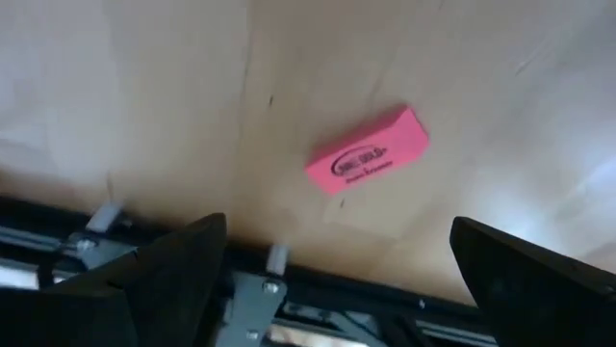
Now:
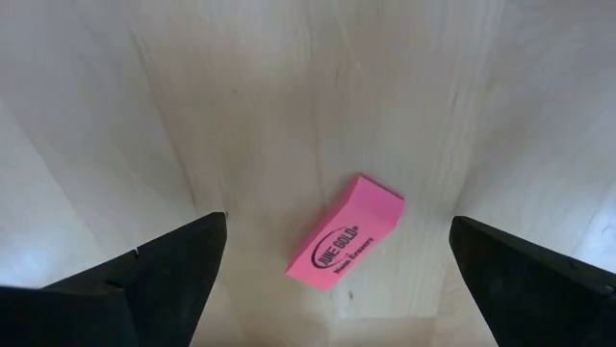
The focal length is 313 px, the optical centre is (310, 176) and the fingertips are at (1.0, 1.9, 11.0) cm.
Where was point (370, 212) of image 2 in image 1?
[403, 141]
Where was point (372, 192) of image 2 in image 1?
[411, 124]
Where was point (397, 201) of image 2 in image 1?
[424, 137]
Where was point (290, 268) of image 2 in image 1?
[308, 167]
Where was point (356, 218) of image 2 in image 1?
[389, 142]
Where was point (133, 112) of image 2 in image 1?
out of view
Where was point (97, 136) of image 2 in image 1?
out of view
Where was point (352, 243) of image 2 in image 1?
[374, 161]
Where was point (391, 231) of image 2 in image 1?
[410, 161]
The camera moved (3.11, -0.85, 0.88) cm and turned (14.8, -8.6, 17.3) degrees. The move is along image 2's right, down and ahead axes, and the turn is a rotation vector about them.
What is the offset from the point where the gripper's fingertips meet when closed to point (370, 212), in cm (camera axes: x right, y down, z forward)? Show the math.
Same point in image 1: (403, 141)
Lens distortion: small
Corrected for the turn = (403, 141) rotated by (-14.8, 8.6, -17.3) degrees = (452, 187)
Parallax in x = 452 - 370 = 82 px
Pixels from centre = 452 - 310 = 142 px
Depth = (focal length · move right - pixels from centre · move ahead) / parallax = (313 · 3.11 - 142 · 0.88) / 82 = (973.43 - 124.96) / 82 = 848.47 / 82 = 10.3 cm
Right of the camera = (x - centre x) · depth / focal length = (370 - 310) · 10.3 / 313 = 2.0 cm
Down from the camera = (y - centre y) · depth / focal length = (212 - 176) · 10.3 / 313 = 1.2 cm
From the fingertips = (right, down, depth) - fingertips = (2.0, 1.2, 10.3) - (1.0, 1.9, 11.0) = (1.0, -0.7, -0.7) cm
Would closing now pinch that exact spot? yes
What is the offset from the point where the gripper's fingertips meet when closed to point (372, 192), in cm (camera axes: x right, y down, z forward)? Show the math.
Same point in image 1: (411, 124)
Lens distortion: small
Corrected for the turn = (411, 124) rotated by (-14.8, 8.6, -17.3) degrees = (453, 168)
Parallax in x = 453 - 372 = 81 px
Pixels from centre = 453 - 310 = 143 px
Depth = (focal length · move right - pixels from centre · move ahead) / parallax = (313 · 3.11 - 143 · 0.88) / 81 = (973.43 - 125.84) / 81 = 847.59 / 81 = 10.5 cm
Right of the camera = (x - centre x) · depth / focal length = (372 - 310) · 10.5 / 313 = 2.1 cm
Down from the camera = (y - centre y) · depth / focal length = (192 - 176) · 10.5 / 313 = 0.5 cm
From the fingertips = (right, down, depth) - fingertips = (2.1, 0.5, 10.5) - (1.0, 1.9, 11.0) = (1.1, -1.4, -0.5) cm
Would closing now pinch that exact spot? maybe
